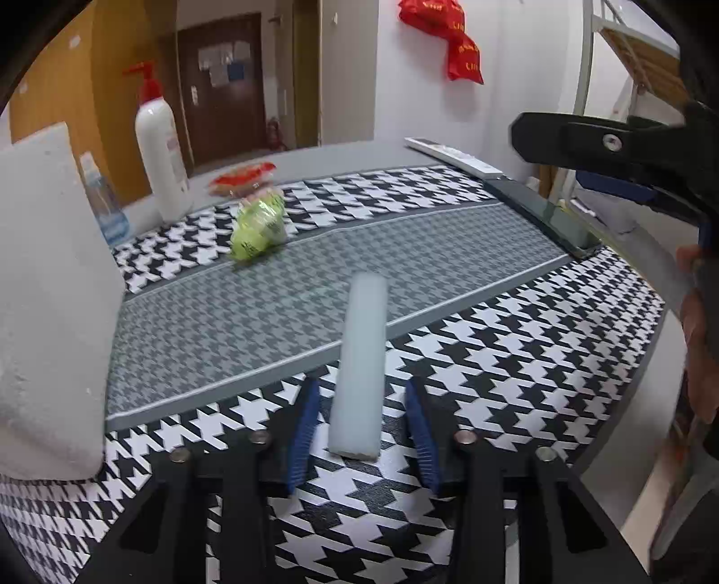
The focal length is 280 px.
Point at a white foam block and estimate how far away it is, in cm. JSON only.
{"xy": [355, 418], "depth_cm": 11.2}
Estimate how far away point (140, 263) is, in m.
0.201
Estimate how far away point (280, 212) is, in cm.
19.2
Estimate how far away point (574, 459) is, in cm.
9.8
